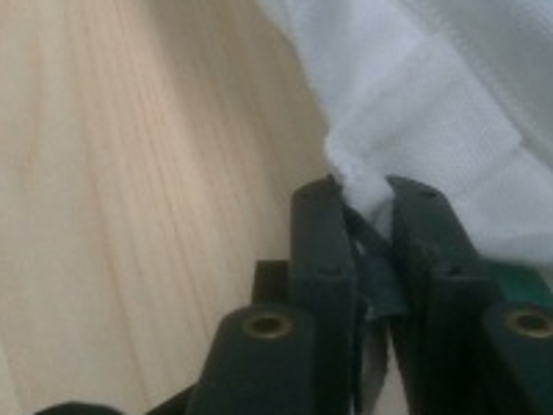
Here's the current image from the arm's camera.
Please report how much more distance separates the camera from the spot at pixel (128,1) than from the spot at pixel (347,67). 3 centimeters
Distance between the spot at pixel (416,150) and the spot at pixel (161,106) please 6 centimeters
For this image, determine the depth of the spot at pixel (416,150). 11 centimeters
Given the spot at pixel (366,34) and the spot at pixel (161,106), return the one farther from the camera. the spot at pixel (161,106)
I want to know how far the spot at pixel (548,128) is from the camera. 12 centimeters
